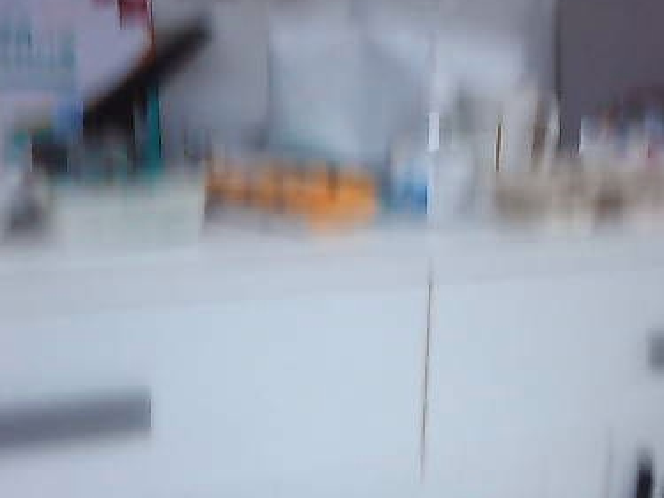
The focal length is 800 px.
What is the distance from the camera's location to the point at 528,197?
0.702 meters

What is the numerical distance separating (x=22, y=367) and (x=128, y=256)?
0.343 ft

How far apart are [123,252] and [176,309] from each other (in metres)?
0.055

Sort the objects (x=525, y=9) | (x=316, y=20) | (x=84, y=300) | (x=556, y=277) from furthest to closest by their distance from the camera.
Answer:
(x=525, y=9) > (x=316, y=20) > (x=556, y=277) > (x=84, y=300)

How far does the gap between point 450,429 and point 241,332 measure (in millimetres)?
213

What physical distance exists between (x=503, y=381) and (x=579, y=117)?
2.494 feet

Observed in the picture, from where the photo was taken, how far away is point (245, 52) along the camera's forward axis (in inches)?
46.00

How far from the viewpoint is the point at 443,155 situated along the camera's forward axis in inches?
28.27

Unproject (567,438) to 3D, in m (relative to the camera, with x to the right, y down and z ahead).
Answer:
(0.220, 0.177, 0.733)

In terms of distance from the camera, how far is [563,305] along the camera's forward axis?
69.5 centimetres

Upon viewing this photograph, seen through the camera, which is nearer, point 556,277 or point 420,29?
point 556,277

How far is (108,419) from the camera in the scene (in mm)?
591

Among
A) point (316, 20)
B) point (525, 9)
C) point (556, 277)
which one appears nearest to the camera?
point (556, 277)

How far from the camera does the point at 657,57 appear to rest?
116.9 cm

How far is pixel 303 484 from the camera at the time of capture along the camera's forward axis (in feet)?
2.152

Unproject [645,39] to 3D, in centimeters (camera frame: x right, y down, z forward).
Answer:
(46.0, -30.6, 118.7)

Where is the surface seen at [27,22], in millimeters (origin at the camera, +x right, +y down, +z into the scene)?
(-344, -255, 952)

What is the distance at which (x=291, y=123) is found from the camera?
2.905ft

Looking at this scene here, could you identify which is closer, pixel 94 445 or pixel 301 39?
pixel 94 445

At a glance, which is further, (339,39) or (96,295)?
(339,39)

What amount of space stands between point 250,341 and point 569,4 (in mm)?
959

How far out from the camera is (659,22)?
3.803 feet

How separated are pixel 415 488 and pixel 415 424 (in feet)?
0.205
